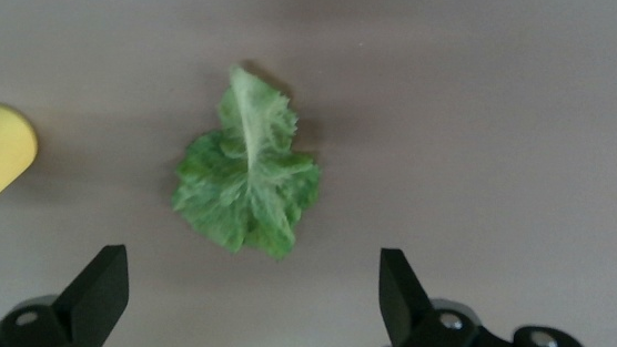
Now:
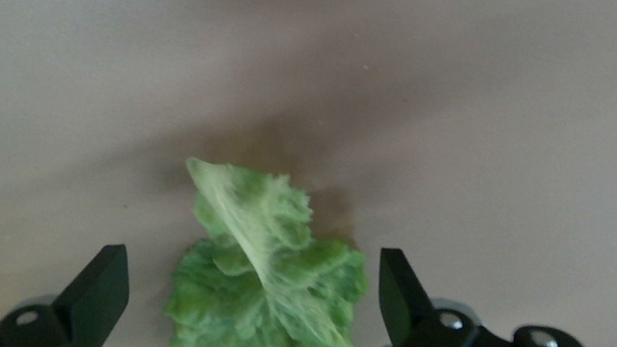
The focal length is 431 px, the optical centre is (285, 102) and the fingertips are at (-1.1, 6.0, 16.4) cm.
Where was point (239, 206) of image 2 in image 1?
[253, 107]
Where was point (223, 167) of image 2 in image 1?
[252, 77]
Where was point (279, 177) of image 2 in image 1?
[283, 97]
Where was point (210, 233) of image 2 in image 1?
[223, 125]
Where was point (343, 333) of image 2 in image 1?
[290, 225]
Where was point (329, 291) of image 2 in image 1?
[289, 193]
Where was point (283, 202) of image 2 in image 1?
[280, 115]
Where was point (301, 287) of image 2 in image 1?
[272, 182]
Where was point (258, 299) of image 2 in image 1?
[241, 180]
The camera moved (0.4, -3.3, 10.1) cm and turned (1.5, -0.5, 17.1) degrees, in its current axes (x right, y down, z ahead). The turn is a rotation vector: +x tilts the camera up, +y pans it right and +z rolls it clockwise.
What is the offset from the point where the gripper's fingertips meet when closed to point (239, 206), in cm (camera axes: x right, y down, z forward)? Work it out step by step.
Same point in image 1: (253, 107)
Lens distortion: small
Without the rotation = (253, 107) rotated by (-1.5, 0.5, -17.1) degrees = (261, 127)
Disparity in y = 127 − 206 = -79 px
Pixels from centre = 127 − 102 = 25 px
Depth = (focal length × move down − pixels from centre × move ahead) / disparity = (431 × (-3.3) − 25 × 10.1) / (-79) = (-1422.3 − 252.5) / (-79) = -1674.8 / (-79) = 21.2 cm
Right of the camera = (x − centre x) × depth / focal length = (239 − 285) × 21.2 / 431 = -2.3 cm
Down from the camera = (y − centre y) × depth / focal length = (206 − 102) × 21.2 / 431 = 5.1 cm
Offset = (right, down, depth) − fingertips = (-2.3, 5.1, 21.2) − (-1.1, 6.0, 16.4) = (-1.2, -0.9, 4.8) cm
Is that point where the fingertips would close? no
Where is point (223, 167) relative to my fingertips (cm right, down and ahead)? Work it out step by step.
Same point in image 1: (252, 77)
Lens distortion: small
Without the rotation = (252, 77) rotated by (-1.5, 0.5, -17.1) degrees = (252, 98)
Disparity in y = 98 − 167 = -69 px
Pixels from centre = 98 − 102 = -4 px
Depth = (focal length × move down − pixels from centre × move ahead) / disparity = (431 × (-3.3) − (-4) × 10.1) / (-69) = (-1422.3 − (-40.4)) / (-69) = -1381.9 / (-69) = 20.0 cm
Right of the camera = (x − centre x) × depth / focal length = (223 − 285) × 20.0 / 431 = -2.9 cm
Down from the camera = (y − centre y) × depth / focal length = (167 − 102) × 20.0 / 431 = 3.0 cm
Offset = (right, down, depth) − fingertips = (-2.9, 3.0, 20.0) − (-1.1, 6.0, 16.4) = (-1.8, -3.0, 3.6) cm
Is that point where the fingertips would close? no
